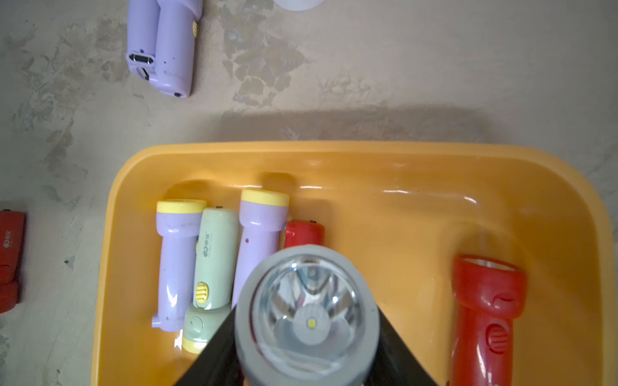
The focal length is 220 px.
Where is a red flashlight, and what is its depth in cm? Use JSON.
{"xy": [303, 232], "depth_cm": 19.6}
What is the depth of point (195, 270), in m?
0.21
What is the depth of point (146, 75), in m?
0.26
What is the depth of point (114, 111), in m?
0.29
